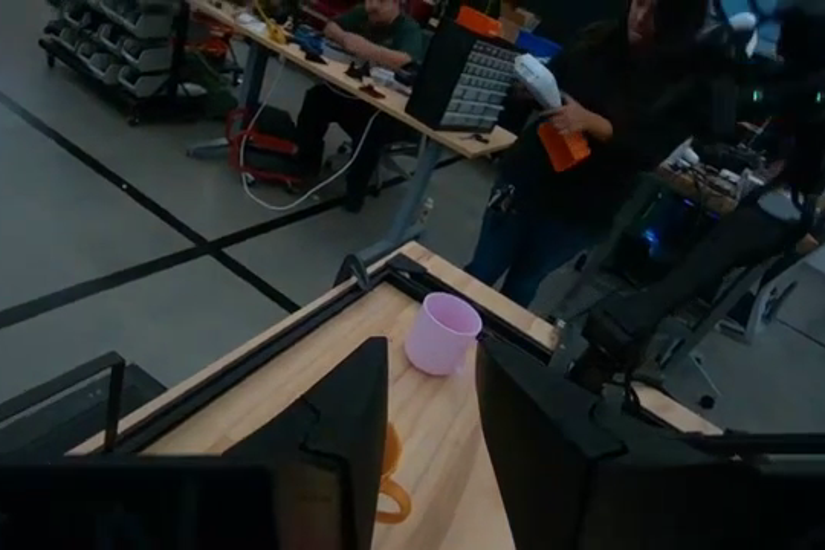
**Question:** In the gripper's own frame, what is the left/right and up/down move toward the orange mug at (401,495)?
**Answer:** left 7 millimeters, then down 265 millimeters

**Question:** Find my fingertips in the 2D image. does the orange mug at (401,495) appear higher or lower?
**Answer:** lower

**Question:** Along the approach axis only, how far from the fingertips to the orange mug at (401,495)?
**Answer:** approx. 241 millimeters

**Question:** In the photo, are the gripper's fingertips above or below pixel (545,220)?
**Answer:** below

